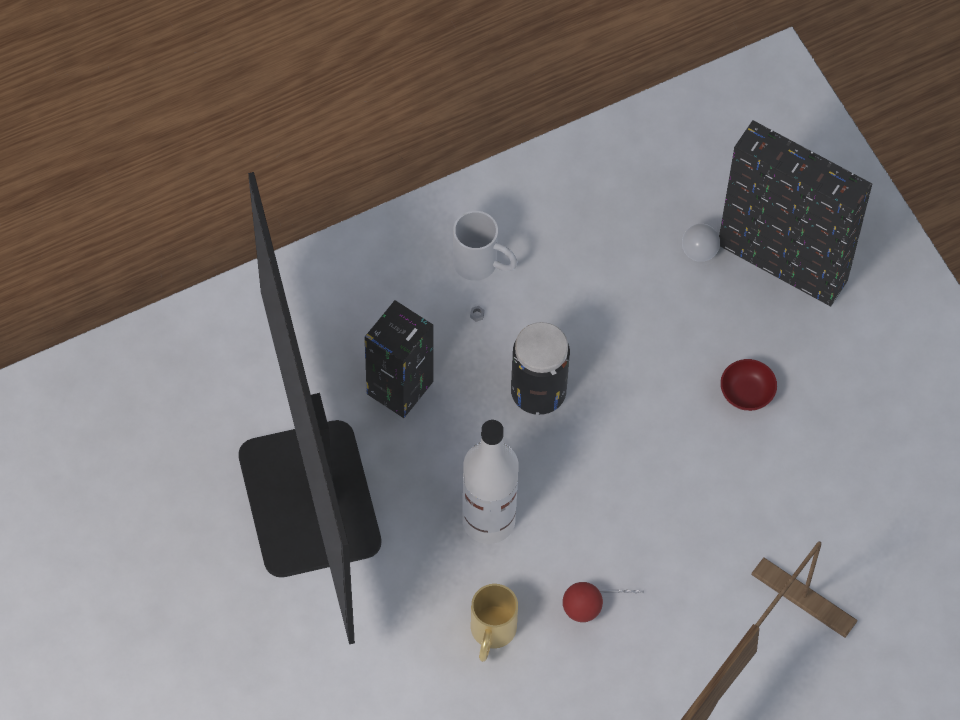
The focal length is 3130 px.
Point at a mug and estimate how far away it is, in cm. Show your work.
Position in the image: (493, 617)
Edges: (494, 584), (494, 647)
Span in the image = 647 - 584 = 63 px
Real span: about 8.8 cm
Distance = focal length * real span / span in the image = 3130 * 8.8 / 63 = 437.2 cm
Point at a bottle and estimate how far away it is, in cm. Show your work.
Position in the image: (490, 487)
Edges: (463, 481), (517, 482)
Span in the image = sqrt((517 - 463)^2 + (482 - 481)^2) = 54 px
Real span: about 7.4 cm
Distance = focal length * real span / span in the image = 3130 * 7.4 / 54 = 428.9 cm
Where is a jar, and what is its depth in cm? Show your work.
Position in the image: (540, 368)
Edges: (512, 366), (567, 370)
Span in the image = sqrt((567 - 512)^2 + (370 - 366)^2) = 55 px
Real span: about 7.8 cm
Distance = focal length * real span / span in the image = 3130 * 7.8 / 55 = 443.9 cm
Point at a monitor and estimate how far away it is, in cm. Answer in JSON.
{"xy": [301, 465], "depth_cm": 449.5}
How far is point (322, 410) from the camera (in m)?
4.235
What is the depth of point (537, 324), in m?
4.444
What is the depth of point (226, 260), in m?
5.333
